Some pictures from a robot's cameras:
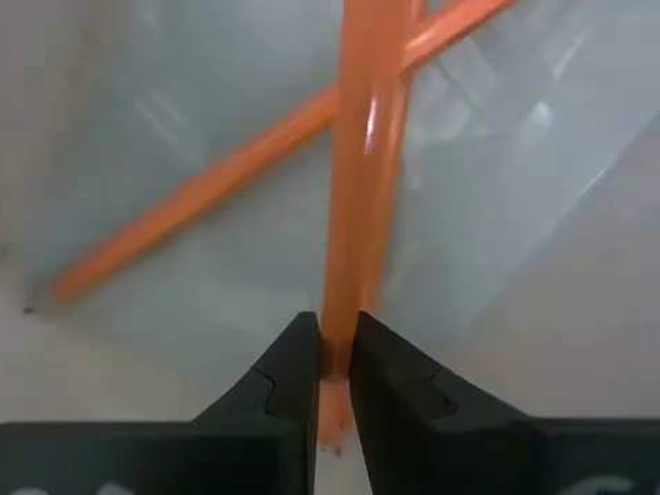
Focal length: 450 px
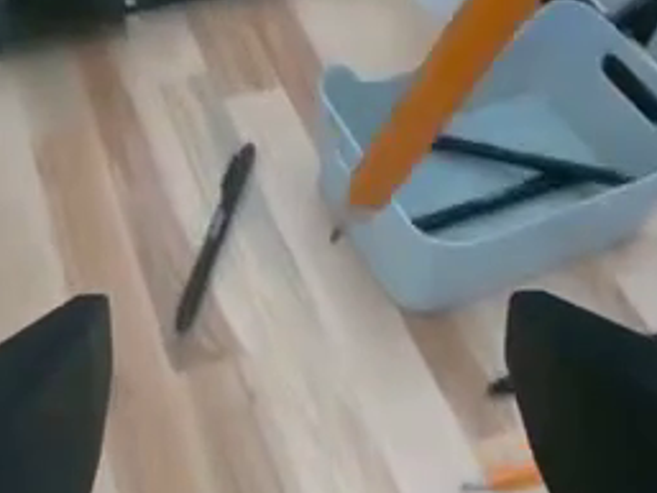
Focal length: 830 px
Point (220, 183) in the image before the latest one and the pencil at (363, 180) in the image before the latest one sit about 0.04 meters from each other.
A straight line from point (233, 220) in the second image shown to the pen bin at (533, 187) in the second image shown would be 0.19 meters long.
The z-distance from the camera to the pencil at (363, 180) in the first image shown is 0.10 meters.
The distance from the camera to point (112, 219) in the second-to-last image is 0.11 meters.
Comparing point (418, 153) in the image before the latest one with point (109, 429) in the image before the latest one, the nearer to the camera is point (109, 429) in the image before the latest one.
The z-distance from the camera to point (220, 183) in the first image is 0.11 meters.
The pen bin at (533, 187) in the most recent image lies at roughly 0.53 meters from the camera.
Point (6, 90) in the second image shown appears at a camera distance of 0.54 meters.
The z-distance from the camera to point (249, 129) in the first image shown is 0.11 meters.
